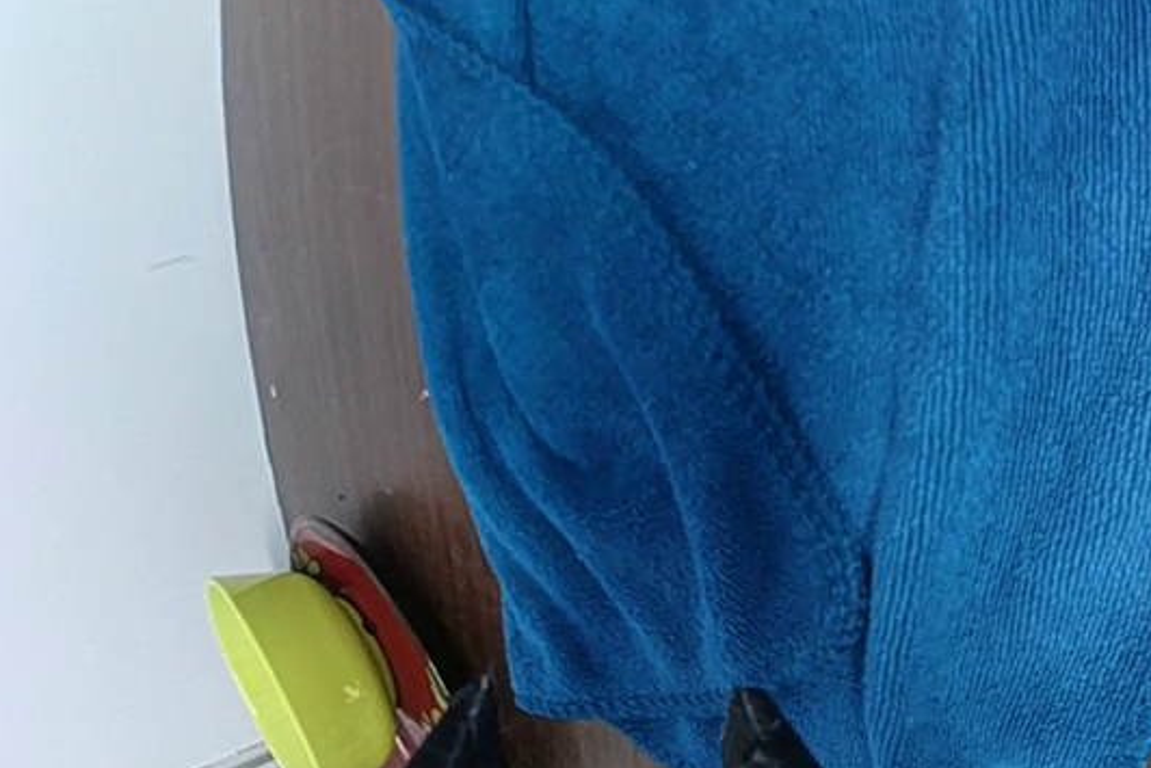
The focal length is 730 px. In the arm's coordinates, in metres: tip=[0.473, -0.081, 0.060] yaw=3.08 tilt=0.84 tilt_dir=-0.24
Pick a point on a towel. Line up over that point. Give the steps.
Towel: at (840, 130)
Spot straight below the gripper: (776, 610)
Offset right in the picture ≈ 0.001 m
Offset up in the picture ≈ 0.078 m
Picture right, in the arm's axes = (cos(yaw), sin(yaw)) = (cos(3.08), sin(3.08)) = (-0.998, 0.062)
Picture up, in the arm's axes = (-sin(yaw), cos(yaw)) = (-0.062, -0.998)
Move = offset right × picture right + offset up × picture up = 0.001 × (-0.998, 0.062) + 0.078 × (-0.062, -0.998) = (-0.006, -0.078) m
Target = tip + move = (0.473, -0.081) + (-0.006, -0.078) = (0.467, -0.159) m
Distance to move = √((-0.006)² + (-0.078)²) = 0.078 m
Lined up to begin with (within 0.02 m)? 0.078 ≥ 0.02, so no
